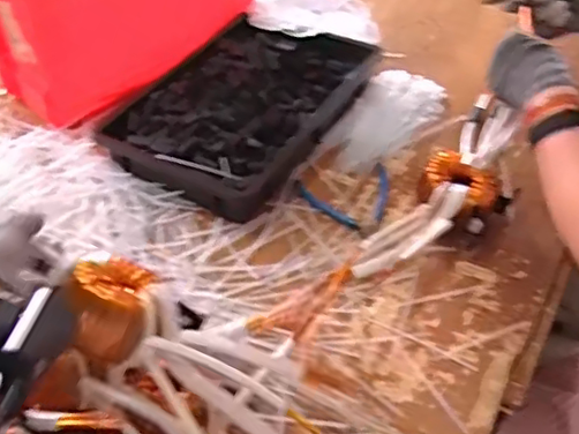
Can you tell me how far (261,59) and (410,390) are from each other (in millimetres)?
541

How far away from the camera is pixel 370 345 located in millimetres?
690

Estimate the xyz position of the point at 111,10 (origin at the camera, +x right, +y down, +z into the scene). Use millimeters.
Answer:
(-241, -279, 882)

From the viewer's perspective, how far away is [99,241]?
2.530ft

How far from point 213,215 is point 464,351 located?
33.0 cm

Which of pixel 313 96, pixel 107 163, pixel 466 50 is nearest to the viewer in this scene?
pixel 107 163

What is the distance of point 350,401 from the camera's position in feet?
2.13

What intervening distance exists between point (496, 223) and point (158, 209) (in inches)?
15.71

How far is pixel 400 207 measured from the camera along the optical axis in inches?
32.59

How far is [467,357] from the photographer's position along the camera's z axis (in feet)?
2.25

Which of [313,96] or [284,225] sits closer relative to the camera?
[284,225]

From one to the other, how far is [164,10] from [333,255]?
0.44 metres

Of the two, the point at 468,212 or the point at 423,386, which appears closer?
the point at 423,386

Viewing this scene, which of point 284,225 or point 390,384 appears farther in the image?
point 284,225

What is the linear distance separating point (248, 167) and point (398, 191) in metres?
0.19

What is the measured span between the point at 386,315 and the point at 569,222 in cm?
21.3

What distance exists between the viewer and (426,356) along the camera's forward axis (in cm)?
68.5

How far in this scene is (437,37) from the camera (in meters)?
1.14

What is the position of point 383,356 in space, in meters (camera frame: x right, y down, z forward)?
(0.092, 0.138, 0.683)

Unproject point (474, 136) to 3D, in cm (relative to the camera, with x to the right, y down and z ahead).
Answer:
(24.4, -10.7, 91.8)

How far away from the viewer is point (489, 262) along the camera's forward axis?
0.78 meters

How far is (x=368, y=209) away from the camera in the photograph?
82.7 centimetres

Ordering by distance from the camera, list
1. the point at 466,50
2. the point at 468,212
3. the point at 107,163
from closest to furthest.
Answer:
the point at 468,212
the point at 107,163
the point at 466,50
